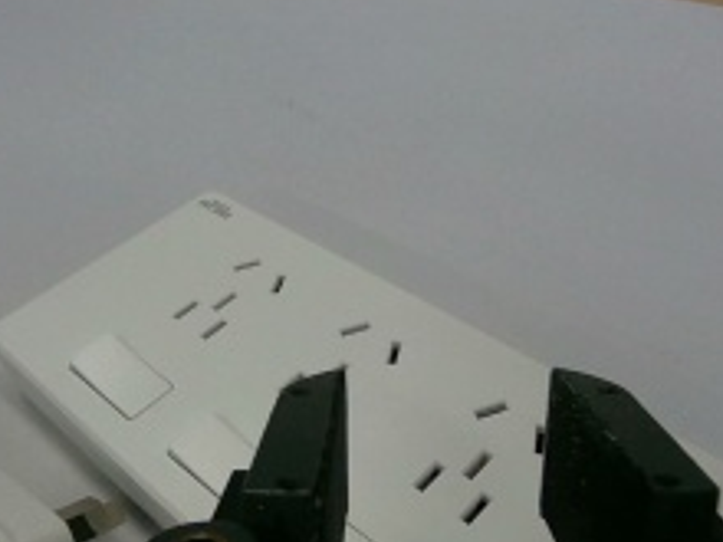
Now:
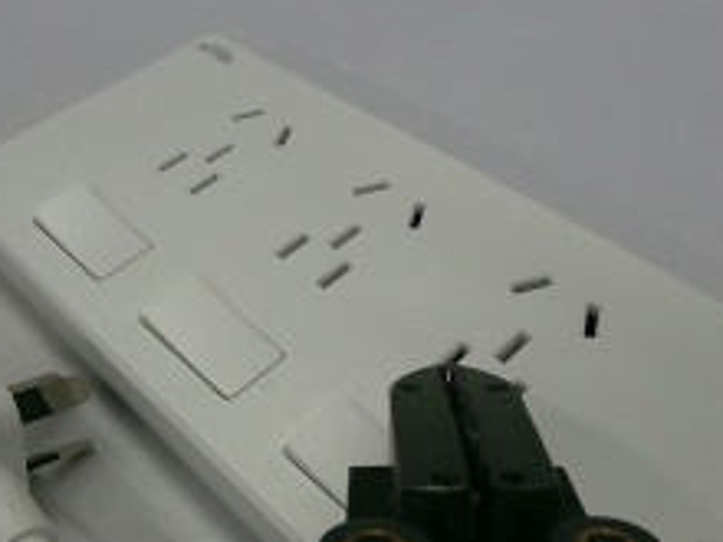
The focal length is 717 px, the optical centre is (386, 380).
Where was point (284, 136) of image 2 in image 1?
[278, 284]
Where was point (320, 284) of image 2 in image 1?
hidden
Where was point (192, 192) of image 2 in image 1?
[204, 337]
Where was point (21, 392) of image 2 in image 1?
[70, 520]
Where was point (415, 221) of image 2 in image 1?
[393, 358]
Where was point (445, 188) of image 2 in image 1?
[417, 327]
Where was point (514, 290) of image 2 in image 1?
[477, 416]
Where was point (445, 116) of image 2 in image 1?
[414, 249]
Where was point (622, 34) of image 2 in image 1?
[562, 169]
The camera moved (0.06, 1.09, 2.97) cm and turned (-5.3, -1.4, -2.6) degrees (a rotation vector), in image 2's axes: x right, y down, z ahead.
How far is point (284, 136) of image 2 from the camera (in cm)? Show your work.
In image 1: (278, 284)
Lens distortion: small
Without the rotation = (278, 284) rotated by (5.3, 1.4, 2.6) degrees = (300, 211)
Disparity in y = 211 − 136 = 75 px
Pixels from centre = 211 − 380 = -169 px
Depth = (focal length × move down − pixels from centre × move ahead) ÷ disparity = (717 × 1.09 − (-169) × 2.97) ÷ 75 = (781.53 − (-501.93)) ÷ 75 = 1283.46 ÷ 75 = 17.1 cm
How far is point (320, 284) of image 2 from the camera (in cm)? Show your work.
In image 1: hidden, so can't triangulate
Estimated depth ≈ 14.0 cm
